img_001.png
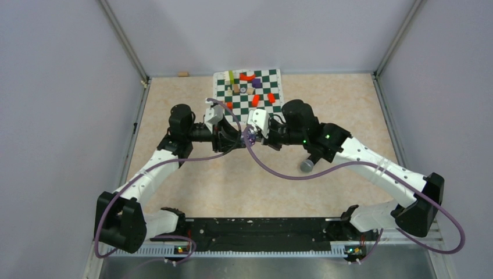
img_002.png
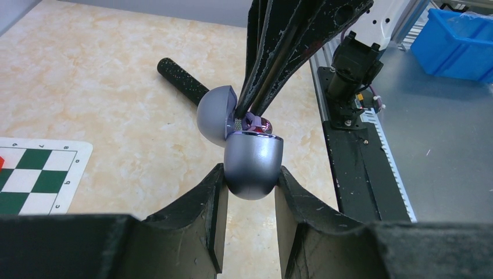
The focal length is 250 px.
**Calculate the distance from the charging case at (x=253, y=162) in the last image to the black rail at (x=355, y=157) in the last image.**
~0.424 m

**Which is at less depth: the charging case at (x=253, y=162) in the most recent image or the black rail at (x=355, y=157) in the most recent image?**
the charging case

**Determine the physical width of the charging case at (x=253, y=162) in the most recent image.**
~0.025 m

